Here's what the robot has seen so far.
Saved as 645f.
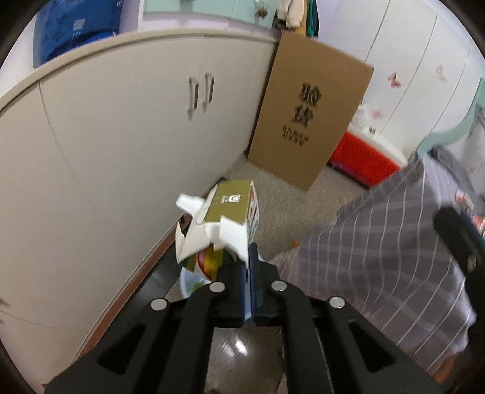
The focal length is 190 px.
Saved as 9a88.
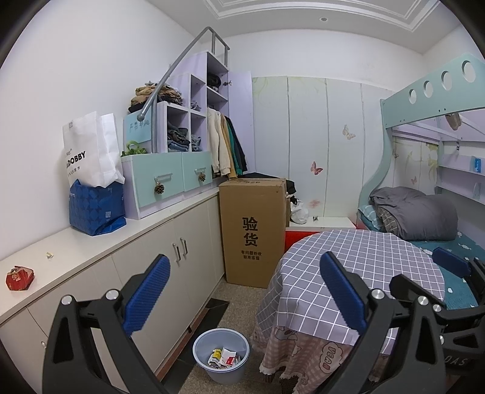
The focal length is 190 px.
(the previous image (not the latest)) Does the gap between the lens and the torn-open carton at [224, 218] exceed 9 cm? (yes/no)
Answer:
yes
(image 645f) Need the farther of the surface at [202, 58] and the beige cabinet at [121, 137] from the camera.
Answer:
the surface at [202, 58]
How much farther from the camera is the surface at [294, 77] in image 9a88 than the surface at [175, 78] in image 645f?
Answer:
119 cm
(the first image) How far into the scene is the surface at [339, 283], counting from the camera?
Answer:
30 cm
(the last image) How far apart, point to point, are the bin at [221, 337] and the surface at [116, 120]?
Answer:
136 cm
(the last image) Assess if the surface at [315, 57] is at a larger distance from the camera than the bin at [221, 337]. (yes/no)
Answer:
yes
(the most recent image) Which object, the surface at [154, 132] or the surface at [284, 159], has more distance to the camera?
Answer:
the surface at [284, 159]
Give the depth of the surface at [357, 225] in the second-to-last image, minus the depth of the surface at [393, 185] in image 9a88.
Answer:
-121 cm
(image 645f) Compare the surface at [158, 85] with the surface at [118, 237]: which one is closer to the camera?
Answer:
the surface at [158, 85]
